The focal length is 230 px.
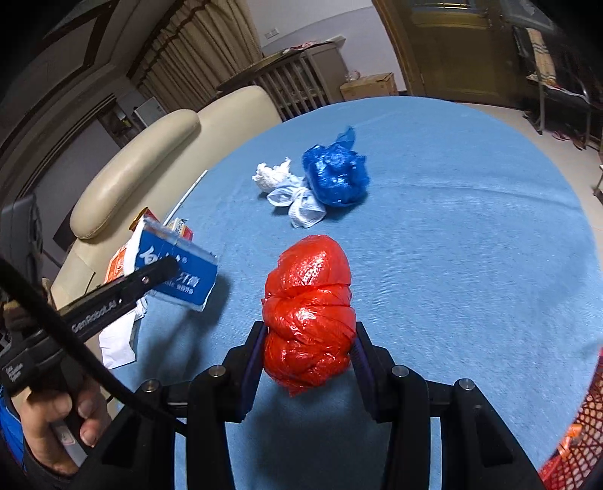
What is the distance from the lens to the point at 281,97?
5.664ft

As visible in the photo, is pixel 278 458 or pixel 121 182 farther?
pixel 121 182

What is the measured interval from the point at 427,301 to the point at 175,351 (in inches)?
11.16

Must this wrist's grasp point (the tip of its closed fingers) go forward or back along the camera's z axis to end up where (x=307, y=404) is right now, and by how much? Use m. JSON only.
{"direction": "forward", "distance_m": 0.023}

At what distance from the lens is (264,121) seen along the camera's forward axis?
2.617ft

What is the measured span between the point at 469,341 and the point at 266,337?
13.5 cm

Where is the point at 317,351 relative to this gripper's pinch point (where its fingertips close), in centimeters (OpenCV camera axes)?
(0.4, -0.2, -4.0)

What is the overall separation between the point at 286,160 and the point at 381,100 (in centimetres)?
34.5

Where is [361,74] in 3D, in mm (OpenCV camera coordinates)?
(578, -1940, 1714)

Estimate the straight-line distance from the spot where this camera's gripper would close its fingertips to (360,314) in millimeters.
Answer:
66

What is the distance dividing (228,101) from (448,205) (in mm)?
848

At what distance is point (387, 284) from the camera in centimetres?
18.3

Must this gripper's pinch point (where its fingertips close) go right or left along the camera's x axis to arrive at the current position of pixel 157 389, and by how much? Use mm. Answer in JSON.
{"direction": "left", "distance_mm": 52}

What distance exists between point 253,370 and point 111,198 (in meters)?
0.640

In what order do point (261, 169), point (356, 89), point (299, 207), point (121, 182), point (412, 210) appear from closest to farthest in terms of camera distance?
point (412, 210), point (299, 207), point (261, 169), point (121, 182), point (356, 89)

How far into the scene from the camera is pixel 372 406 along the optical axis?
6.6cm

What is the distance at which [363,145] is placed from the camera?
0.332 m

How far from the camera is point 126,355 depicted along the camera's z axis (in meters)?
0.273

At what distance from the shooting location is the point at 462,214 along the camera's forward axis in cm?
18.3

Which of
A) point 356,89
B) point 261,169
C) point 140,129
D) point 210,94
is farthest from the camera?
point 140,129

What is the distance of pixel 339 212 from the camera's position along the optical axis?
26.0 centimetres

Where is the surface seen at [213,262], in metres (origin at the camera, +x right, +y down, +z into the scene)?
(-0.086, -0.003, 0.208)

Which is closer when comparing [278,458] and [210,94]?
[278,458]

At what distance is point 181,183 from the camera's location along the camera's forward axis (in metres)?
0.617

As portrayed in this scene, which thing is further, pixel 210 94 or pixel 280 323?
pixel 210 94

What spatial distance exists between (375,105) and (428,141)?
261 millimetres

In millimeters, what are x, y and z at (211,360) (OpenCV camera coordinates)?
(-98, 100, 214)
